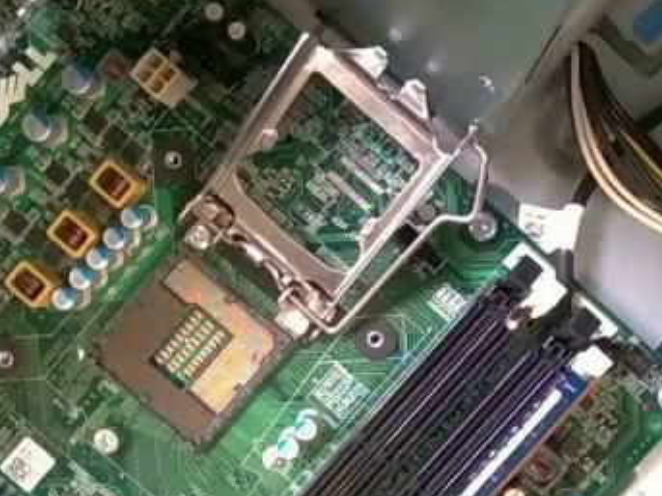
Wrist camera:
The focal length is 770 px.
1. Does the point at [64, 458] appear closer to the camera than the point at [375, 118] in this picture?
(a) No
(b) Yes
a
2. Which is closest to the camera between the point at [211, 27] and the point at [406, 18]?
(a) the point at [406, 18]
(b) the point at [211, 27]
a
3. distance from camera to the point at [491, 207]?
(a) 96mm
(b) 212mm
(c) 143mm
b
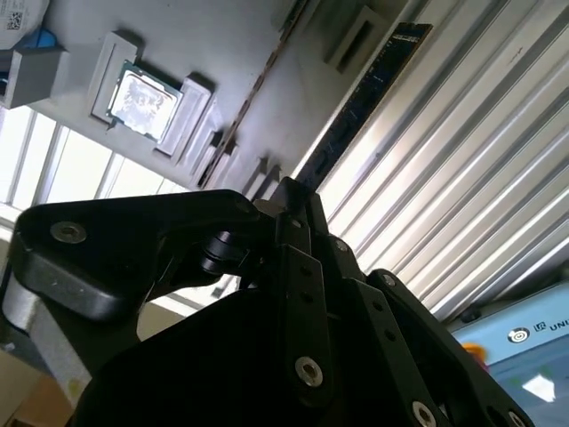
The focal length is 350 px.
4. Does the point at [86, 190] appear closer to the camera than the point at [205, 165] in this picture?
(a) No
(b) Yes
a
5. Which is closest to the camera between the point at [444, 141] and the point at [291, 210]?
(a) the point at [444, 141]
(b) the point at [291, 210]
b
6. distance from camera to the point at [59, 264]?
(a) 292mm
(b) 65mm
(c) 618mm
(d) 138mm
b
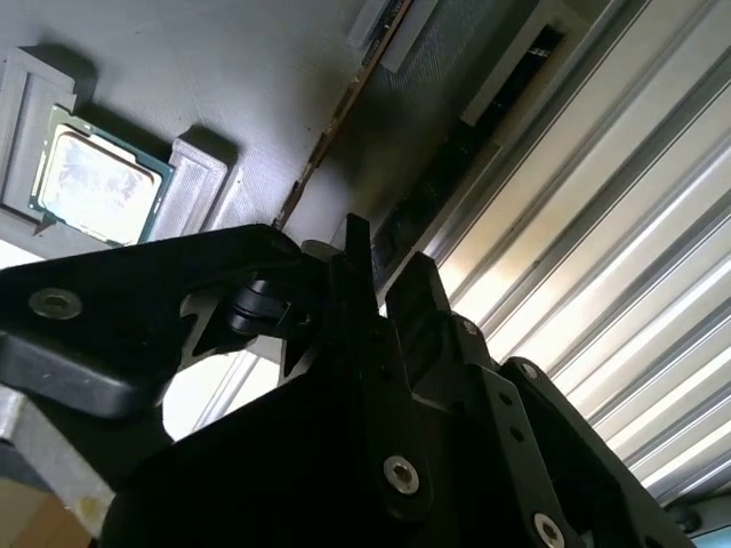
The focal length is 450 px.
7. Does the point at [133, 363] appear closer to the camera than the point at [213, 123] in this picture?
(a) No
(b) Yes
b
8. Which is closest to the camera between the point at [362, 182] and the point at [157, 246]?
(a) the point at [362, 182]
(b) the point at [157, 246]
b
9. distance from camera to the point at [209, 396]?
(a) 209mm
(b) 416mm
a
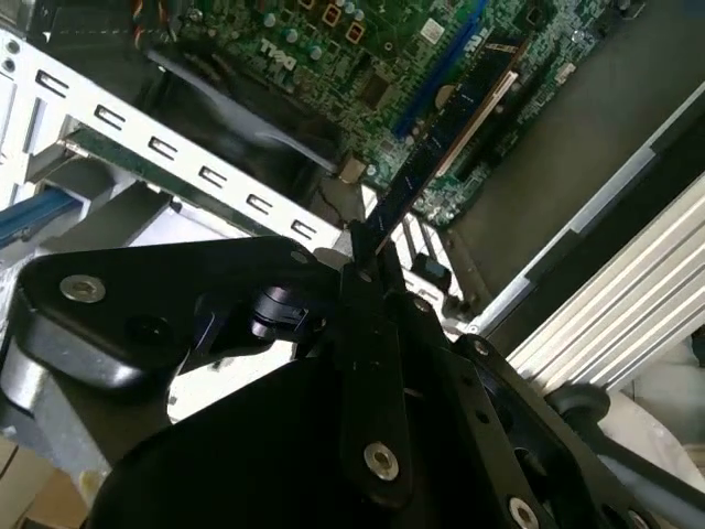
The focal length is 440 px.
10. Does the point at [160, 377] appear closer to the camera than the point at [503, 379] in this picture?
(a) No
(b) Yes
b
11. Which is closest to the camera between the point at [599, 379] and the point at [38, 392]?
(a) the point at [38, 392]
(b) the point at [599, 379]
a
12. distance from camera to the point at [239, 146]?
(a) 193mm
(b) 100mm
a
